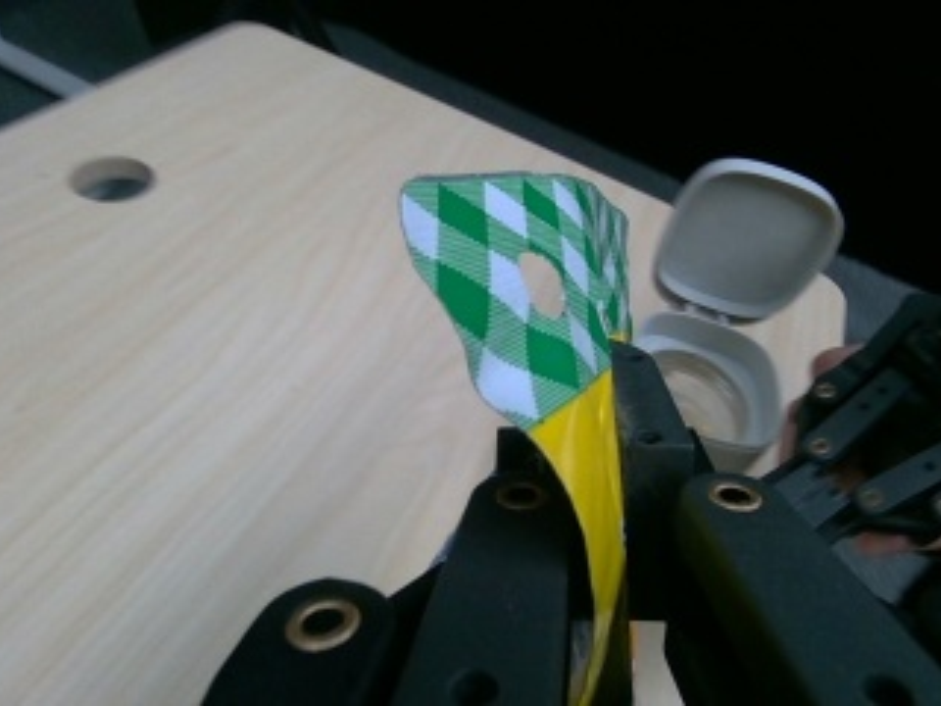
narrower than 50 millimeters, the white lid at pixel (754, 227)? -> No
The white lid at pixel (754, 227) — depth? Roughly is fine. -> 0.30 meters
